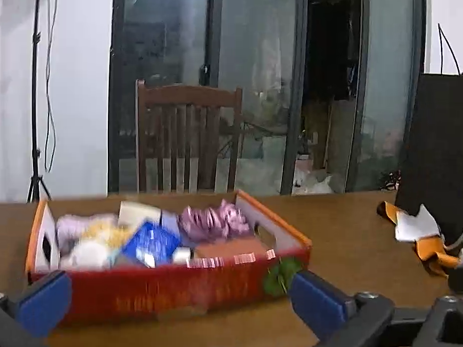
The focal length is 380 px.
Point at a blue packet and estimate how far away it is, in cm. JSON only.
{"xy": [152, 245], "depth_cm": 42.0}
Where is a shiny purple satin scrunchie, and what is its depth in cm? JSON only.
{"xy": [224, 222], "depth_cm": 55.3}
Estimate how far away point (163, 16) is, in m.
2.030
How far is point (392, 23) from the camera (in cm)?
228.1
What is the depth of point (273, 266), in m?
0.420
